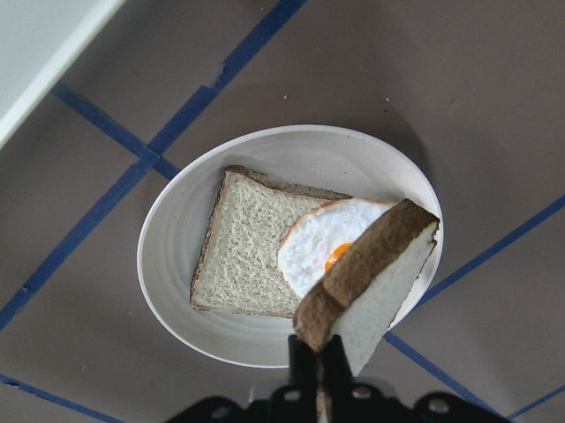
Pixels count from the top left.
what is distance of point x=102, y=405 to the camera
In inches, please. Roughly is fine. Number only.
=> 14
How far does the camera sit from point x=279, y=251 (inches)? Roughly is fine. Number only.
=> 10
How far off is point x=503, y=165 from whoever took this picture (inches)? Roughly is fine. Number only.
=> 11
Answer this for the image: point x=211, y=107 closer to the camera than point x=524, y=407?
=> Yes.
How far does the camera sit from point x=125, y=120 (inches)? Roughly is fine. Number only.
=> 9
